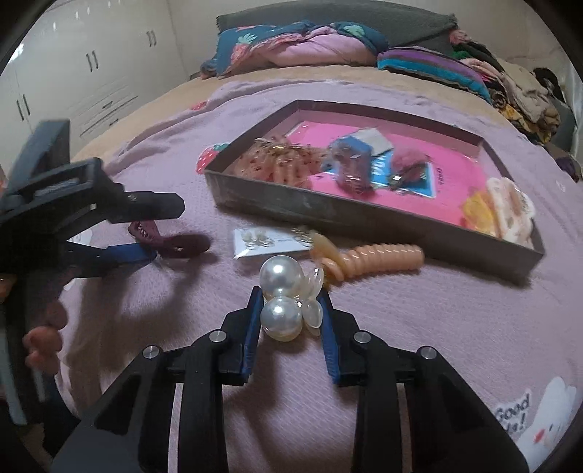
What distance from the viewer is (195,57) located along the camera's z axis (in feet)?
5.89

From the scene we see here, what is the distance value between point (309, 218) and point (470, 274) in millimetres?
135

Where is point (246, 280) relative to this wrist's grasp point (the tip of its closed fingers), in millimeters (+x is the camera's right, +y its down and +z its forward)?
(-31, -8, 20)

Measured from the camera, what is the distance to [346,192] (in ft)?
0.64

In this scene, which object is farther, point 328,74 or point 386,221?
point 328,74

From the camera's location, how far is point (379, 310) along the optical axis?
125 millimetres

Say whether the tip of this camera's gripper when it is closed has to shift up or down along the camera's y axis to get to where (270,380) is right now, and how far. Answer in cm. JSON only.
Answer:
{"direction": "down", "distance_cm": 4.2}

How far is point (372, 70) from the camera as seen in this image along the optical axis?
0.78 meters

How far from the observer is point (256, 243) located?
0.16 m

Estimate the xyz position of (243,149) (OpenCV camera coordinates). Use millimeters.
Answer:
(-50, -96, 224)

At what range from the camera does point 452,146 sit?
0.24 meters

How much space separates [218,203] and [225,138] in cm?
15.8

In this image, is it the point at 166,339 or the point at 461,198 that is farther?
the point at 461,198

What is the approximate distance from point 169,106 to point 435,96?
973mm

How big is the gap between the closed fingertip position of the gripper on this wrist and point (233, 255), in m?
0.06

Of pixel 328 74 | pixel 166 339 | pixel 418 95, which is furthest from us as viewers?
pixel 328 74

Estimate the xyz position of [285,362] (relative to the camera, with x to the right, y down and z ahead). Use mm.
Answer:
(-2, 70, 113)

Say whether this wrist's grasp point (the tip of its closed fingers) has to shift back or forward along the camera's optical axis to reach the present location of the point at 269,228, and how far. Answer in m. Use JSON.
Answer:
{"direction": "forward", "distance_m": 0.044}

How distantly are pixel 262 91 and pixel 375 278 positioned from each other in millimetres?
524

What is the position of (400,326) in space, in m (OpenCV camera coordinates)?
(0.067, 0.053, 0.116)

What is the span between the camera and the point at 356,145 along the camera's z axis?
0.555 feet

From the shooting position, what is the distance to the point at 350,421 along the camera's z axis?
86 mm

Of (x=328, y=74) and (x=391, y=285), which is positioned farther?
(x=328, y=74)

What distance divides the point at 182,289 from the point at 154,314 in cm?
3.0

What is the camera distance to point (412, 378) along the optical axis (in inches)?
2.28

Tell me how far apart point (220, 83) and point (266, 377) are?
46.76 inches

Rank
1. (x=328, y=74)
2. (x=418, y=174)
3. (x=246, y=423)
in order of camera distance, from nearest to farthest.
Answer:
1. (x=246, y=423)
2. (x=418, y=174)
3. (x=328, y=74)
